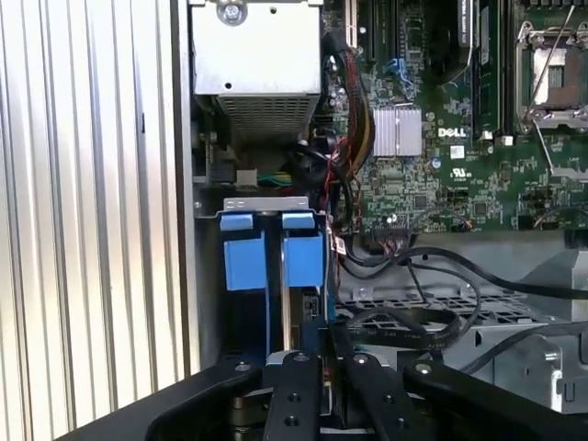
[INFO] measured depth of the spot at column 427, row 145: 0.334 metres
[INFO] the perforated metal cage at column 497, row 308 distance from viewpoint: 0.305 metres
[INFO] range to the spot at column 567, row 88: 0.339 metres
